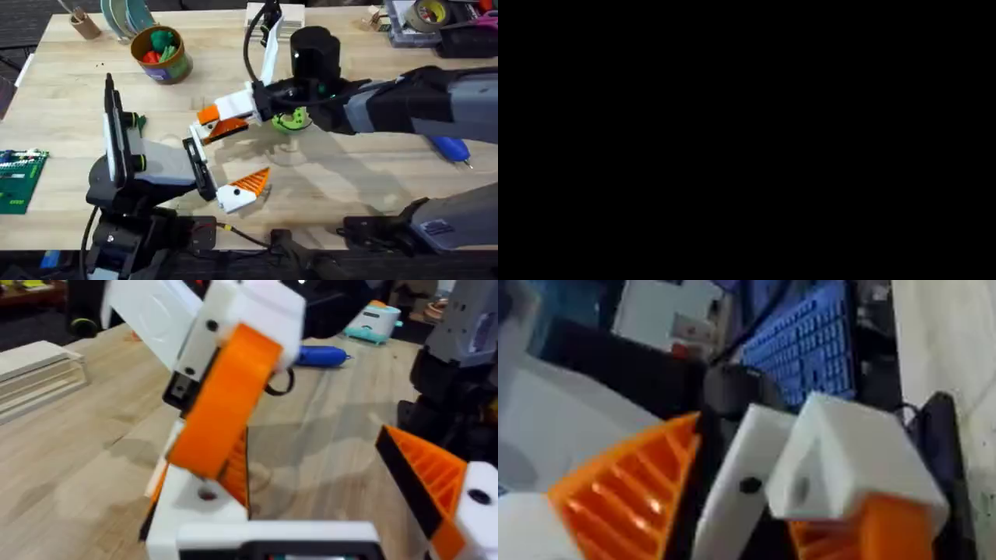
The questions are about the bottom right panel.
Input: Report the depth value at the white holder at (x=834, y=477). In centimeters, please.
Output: It's roughly 17.3 cm from the lens.
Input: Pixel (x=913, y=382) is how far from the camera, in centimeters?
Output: Roughly 54.9 cm.
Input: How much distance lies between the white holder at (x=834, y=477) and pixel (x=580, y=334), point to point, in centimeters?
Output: About 16.8 cm.
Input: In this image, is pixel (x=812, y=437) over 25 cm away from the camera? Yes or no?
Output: no
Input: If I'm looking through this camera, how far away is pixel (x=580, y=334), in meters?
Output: 0.303 m, roughly.
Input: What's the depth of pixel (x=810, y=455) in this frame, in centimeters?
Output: Approximately 19.0 cm.
